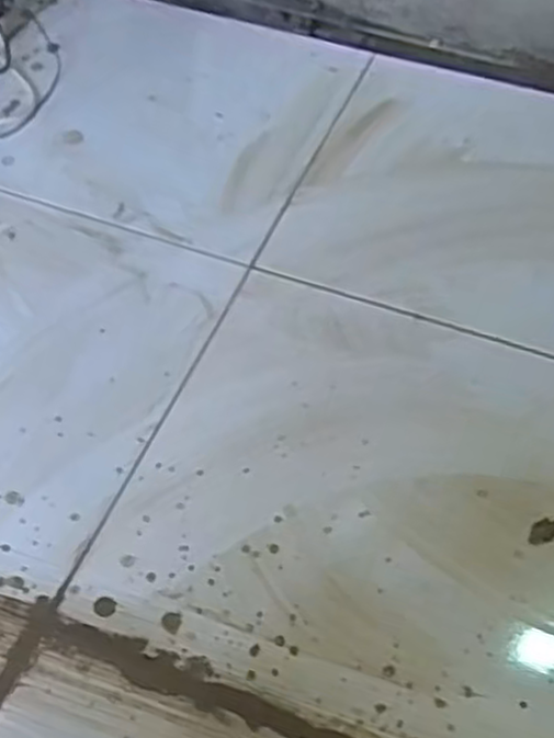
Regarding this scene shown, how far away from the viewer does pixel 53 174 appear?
1.096m

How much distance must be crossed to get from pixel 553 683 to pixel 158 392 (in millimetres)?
458

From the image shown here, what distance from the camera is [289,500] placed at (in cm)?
77.7

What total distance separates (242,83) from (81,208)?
0.356 meters

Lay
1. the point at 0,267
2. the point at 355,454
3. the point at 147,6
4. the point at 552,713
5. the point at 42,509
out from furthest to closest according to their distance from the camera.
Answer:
the point at 147,6
the point at 0,267
the point at 355,454
the point at 42,509
the point at 552,713

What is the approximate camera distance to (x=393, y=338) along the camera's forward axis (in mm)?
944

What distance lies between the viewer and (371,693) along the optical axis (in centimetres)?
65.1

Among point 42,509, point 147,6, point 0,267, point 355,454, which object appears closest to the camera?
point 42,509

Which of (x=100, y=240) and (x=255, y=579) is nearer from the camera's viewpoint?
(x=255, y=579)

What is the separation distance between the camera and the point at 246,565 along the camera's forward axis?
0.721 meters

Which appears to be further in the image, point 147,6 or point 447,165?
point 147,6

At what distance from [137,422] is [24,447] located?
116 mm

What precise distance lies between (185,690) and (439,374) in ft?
1.454

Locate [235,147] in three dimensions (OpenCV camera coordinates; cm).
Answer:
(-6.3, -28.4, 116.8)

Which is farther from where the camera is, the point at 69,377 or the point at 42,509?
the point at 69,377

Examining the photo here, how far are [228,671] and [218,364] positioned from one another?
350 millimetres

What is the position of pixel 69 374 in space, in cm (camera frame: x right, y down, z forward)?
(-22.0, 0.7, 85.4)

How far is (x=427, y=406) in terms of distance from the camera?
2.870ft

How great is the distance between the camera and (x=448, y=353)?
93.4 centimetres

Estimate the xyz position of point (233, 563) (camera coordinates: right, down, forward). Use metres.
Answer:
(-0.040, 0.176, 0.721)

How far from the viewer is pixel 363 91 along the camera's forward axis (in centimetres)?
128.7

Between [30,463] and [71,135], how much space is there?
0.545m

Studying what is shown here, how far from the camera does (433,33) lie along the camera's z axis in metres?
1.475
